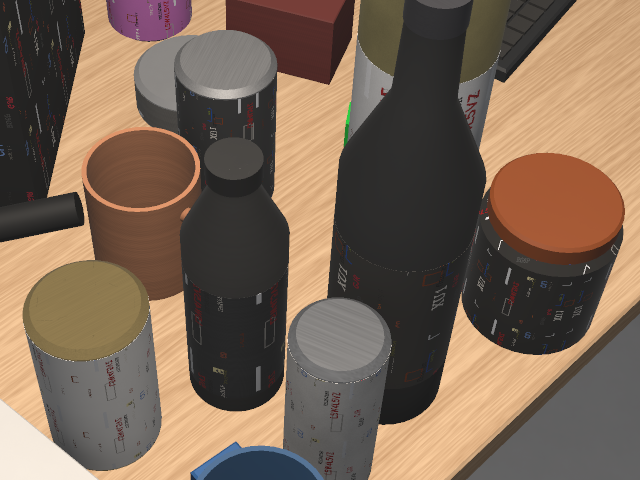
Order the bottle seen at [412, 205] and the mug seen at [141, 182] by distance to the camera: which is closest?
(A) the bottle (B) the mug
A

I need the actual distance from the bottle seen at [412, 205] to the mug seen at [141, 182], not the on-screen one.
(A) 27.1 cm (B) 48.5 cm (C) 15.1 cm (D) 87.0 cm
A

So how far is the can seen at [335, 386] from the spot at pixel [434, 314]?
(A) 8.4 cm (B) 14.1 cm
A

In the actual world, the spot at pixel [58, 92] is how far from the spot at pixel [104, 341]?
(A) 30.5 cm (B) 18.3 cm
A

Between the spot at pixel [471, 89] and the spot at pixel [67, 110], what's the distance?
(A) 18.5 cm (B) 33.6 cm
B

Determine whether the spot at pixel [364, 478] or the can seen at [335, 386] is closer to the camera.
(A) the spot at pixel [364, 478] (B) the can seen at [335, 386]
B

What is the distance between the camera and the spot at pixel [58, 92]?
(A) 83.7 cm (B) 135.9 cm
A

